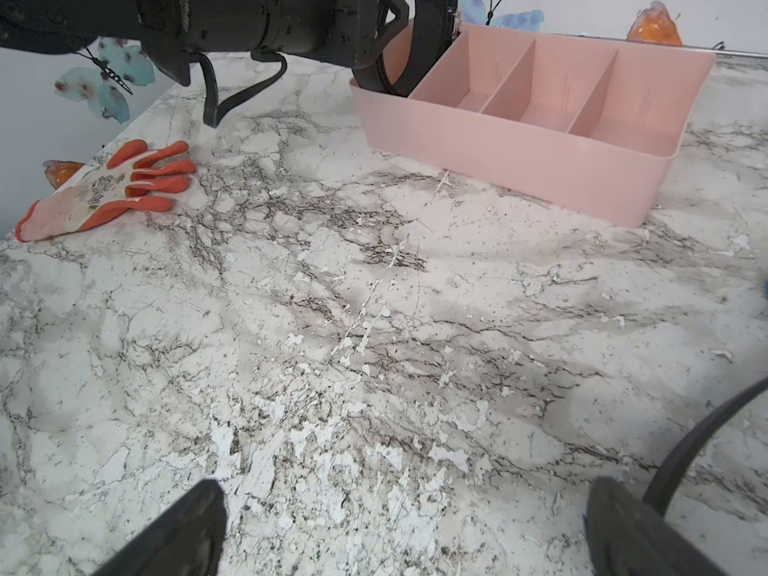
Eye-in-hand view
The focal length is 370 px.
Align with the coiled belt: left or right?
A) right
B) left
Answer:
A
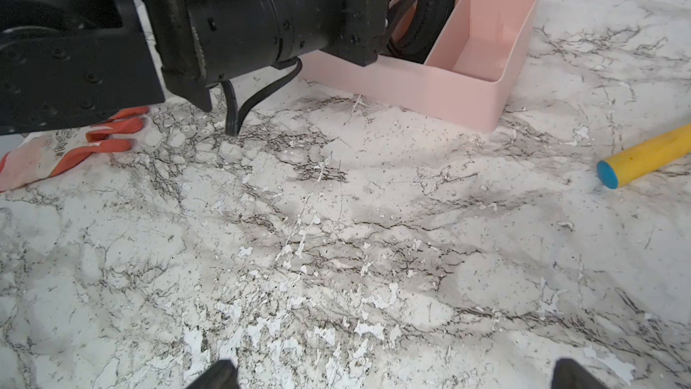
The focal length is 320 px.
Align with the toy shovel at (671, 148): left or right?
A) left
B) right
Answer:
B
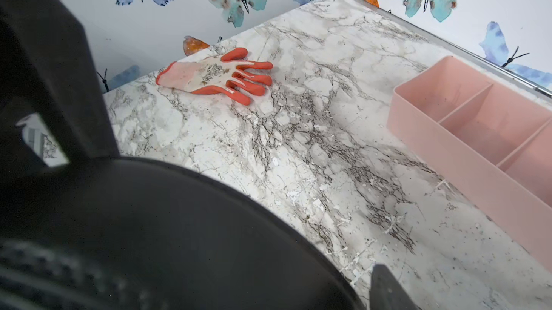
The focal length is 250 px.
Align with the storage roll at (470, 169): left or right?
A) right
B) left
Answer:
A
